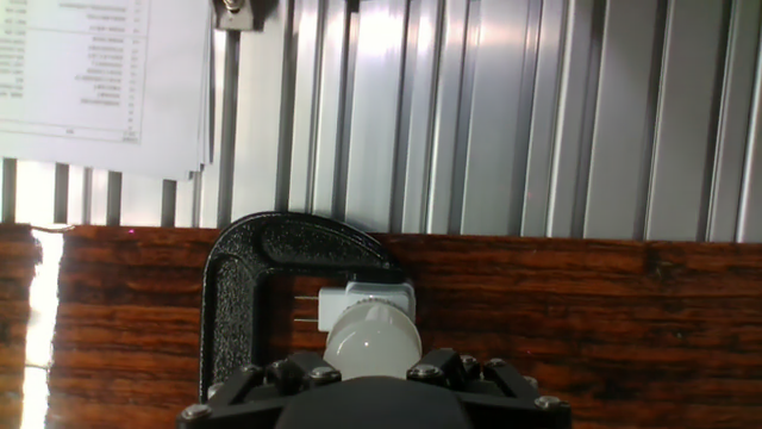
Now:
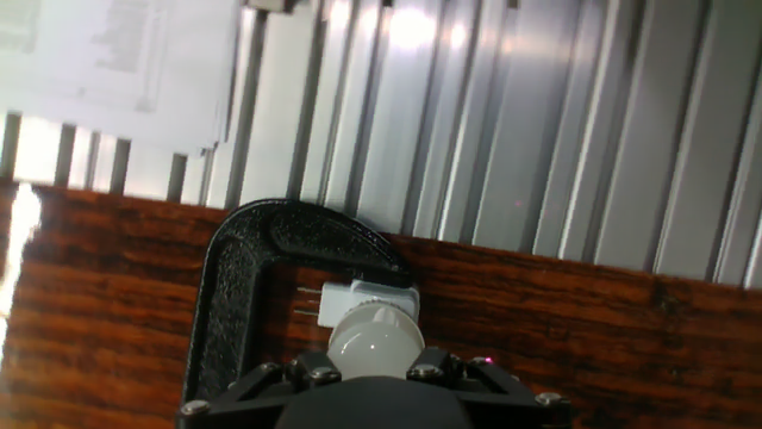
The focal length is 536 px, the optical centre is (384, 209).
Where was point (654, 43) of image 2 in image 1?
out of view
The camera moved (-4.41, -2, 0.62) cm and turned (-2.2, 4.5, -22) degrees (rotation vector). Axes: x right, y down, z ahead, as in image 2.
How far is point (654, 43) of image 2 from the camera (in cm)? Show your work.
In image 1: out of view, so can't triangulate
Depth ≈ 34.4 cm
